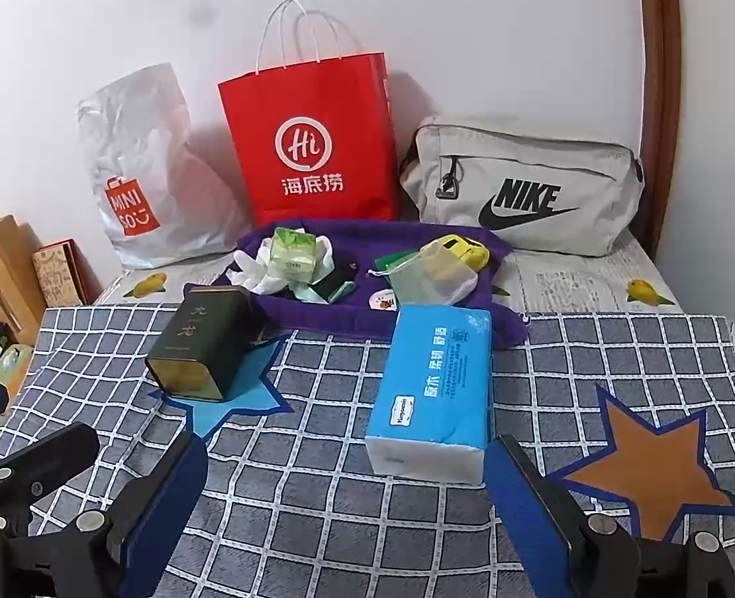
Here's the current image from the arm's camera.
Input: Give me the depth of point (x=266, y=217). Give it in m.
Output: Roughly 0.65 meters from the viewpoint.
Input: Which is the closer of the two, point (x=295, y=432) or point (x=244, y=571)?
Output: point (x=244, y=571)
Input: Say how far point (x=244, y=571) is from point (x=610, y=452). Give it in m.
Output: I get 0.31 meters.
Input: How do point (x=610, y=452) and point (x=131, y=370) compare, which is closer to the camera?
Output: Point (x=610, y=452) sits closer.
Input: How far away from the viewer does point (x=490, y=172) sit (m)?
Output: I'd say 0.53 meters.
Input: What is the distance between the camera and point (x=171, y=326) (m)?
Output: Maybe 0.40 meters.
